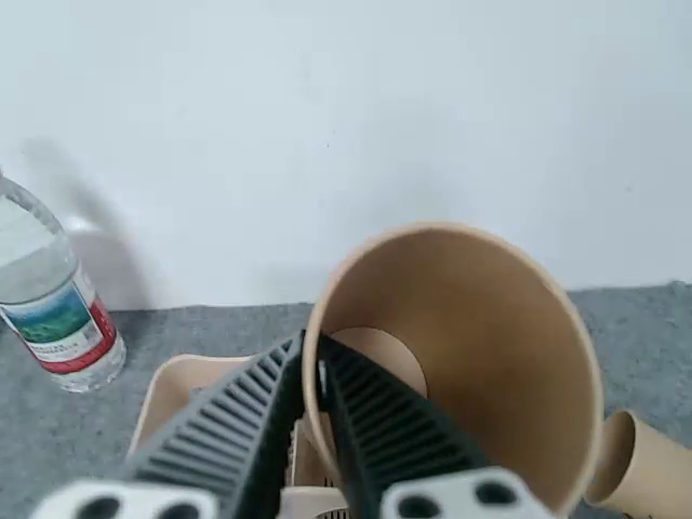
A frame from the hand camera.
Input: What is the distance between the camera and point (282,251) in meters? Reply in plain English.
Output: About 0.442 meters.
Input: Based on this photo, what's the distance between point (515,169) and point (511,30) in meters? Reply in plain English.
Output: The distance is about 0.113 meters.
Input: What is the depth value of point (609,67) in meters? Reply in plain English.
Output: That's 0.332 meters.
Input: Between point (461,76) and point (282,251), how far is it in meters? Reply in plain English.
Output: Around 0.209 meters, point to point.
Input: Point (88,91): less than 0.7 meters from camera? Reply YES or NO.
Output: YES
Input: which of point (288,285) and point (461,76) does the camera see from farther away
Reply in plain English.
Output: Looks like point (288,285).
